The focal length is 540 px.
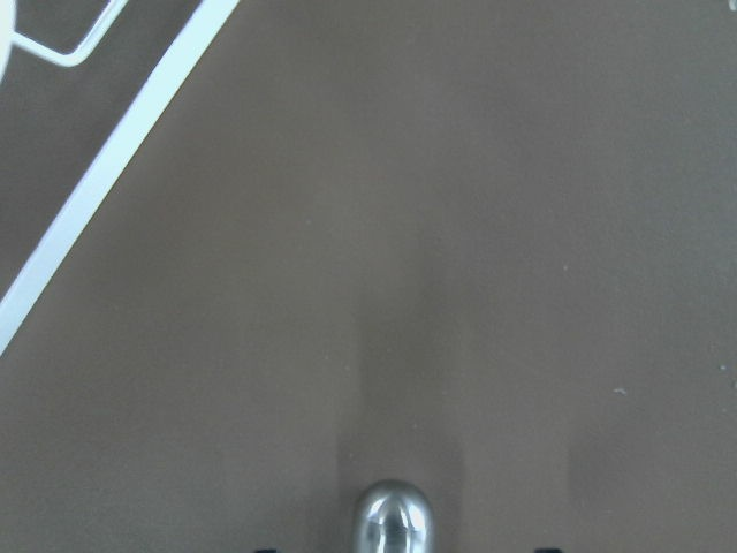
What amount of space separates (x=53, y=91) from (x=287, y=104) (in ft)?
0.252

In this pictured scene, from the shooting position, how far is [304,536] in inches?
6.78

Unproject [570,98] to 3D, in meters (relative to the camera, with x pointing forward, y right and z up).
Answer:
(0.165, 0.062, 0.056)

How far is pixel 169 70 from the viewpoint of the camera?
16.5 centimetres

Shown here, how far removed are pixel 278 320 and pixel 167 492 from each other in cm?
6.7

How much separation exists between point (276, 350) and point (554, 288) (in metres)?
0.089

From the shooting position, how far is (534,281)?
0.547ft

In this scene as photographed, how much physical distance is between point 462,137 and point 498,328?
61 millimetres

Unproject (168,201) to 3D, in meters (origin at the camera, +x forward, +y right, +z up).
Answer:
(0.172, -0.064, 0.025)

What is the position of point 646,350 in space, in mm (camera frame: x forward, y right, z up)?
(166, 86, -22)

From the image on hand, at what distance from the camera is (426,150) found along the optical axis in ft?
0.550

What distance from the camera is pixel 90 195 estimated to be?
16.8 cm

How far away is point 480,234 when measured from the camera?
167mm

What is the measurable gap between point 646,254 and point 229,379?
137 millimetres

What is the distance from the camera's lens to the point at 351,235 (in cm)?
16.9

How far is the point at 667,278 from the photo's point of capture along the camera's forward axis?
0.540 ft

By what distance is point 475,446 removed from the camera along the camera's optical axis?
6.65 inches

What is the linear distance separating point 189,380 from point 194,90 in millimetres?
93
